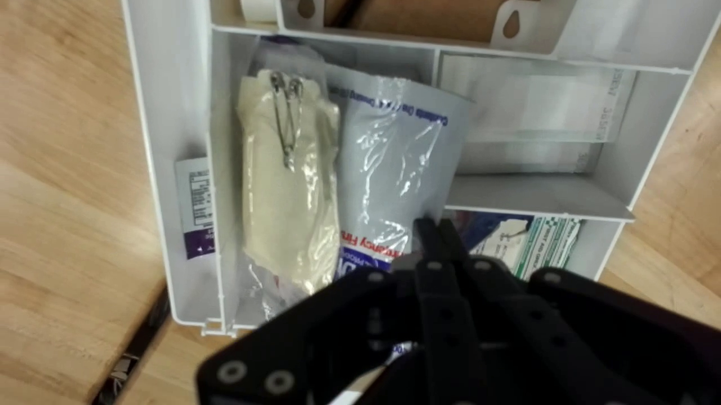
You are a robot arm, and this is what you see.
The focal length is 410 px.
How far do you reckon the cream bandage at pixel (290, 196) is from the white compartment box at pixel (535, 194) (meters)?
0.116 meters

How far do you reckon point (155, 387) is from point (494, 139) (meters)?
0.310 meters

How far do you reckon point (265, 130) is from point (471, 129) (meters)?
0.095 meters

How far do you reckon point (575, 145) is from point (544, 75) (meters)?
0.047 meters

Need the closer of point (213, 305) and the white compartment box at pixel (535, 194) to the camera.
the white compartment box at pixel (535, 194)

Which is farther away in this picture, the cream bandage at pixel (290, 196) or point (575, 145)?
point (575, 145)

